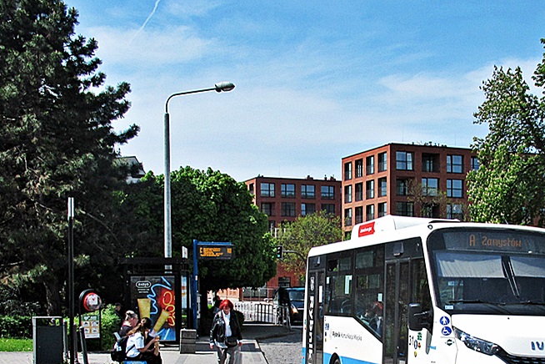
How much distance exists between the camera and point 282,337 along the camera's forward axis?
34.4m

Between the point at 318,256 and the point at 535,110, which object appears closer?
the point at 318,256

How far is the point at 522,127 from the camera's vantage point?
47832mm

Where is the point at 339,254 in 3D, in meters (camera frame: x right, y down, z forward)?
(1.17, 1.25, 14.81)

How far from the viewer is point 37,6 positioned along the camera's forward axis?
32.1 m

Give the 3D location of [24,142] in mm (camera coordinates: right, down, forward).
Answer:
(-8467, -1333, 30034)

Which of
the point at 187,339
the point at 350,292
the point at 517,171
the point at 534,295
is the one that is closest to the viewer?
the point at 534,295

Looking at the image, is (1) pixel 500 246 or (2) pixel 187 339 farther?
(2) pixel 187 339

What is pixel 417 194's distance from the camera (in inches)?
3046

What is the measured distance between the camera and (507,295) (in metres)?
10.4

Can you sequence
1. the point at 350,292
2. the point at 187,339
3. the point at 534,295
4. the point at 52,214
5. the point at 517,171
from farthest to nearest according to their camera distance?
the point at 517,171
the point at 52,214
the point at 187,339
the point at 350,292
the point at 534,295

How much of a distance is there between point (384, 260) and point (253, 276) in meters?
32.7

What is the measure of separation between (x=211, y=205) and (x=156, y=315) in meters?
18.4

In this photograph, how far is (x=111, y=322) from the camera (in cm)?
2646

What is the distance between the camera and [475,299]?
34.1ft

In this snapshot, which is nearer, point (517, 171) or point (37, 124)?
point (37, 124)

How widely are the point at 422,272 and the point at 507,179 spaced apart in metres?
36.5

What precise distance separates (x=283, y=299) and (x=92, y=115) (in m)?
17.3

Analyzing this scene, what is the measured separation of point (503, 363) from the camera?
9.51 meters

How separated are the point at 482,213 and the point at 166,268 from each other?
87.5 feet

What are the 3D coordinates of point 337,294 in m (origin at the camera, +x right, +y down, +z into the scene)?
(1.13, 1.95, 14.74)

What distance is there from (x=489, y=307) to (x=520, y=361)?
88cm

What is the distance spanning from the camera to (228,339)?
16810 millimetres
